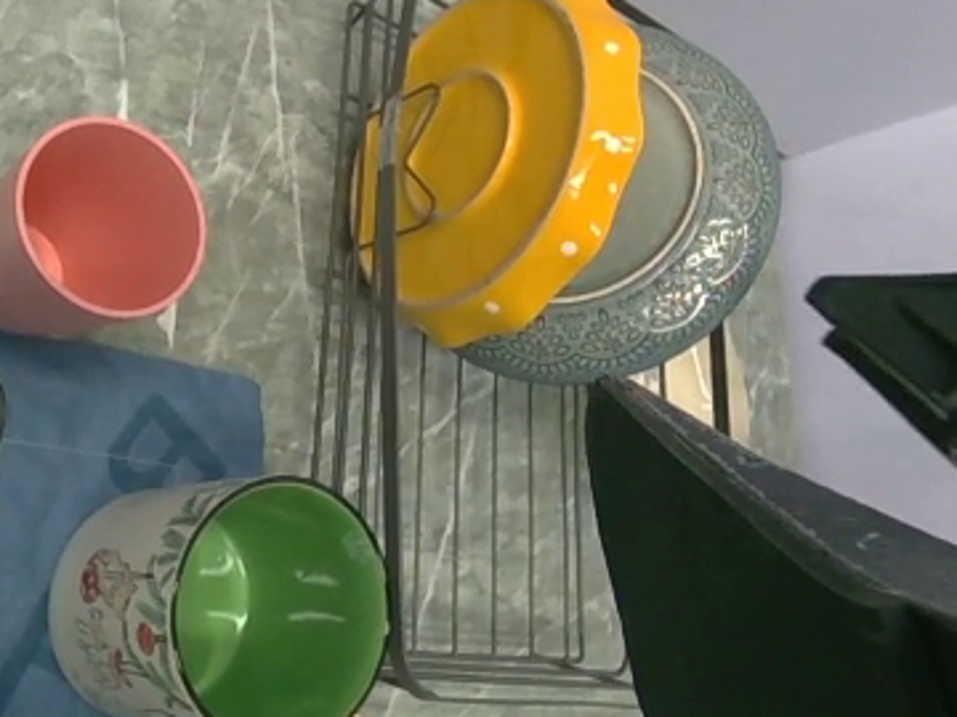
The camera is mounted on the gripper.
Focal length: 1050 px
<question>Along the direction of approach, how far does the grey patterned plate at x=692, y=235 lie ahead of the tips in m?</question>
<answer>Only counting the approach direction, the grey patterned plate is forward of the fingertip plane by 0.237 meters.</answer>
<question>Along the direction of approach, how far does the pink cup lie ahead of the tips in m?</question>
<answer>Only counting the approach direction, the pink cup is forward of the fingertip plane by 0.221 meters.</answer>
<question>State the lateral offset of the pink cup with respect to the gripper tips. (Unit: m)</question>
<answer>Relative to the jaws, the side-to-side position of the pink cup is 0.107 meters to the left.</answer>
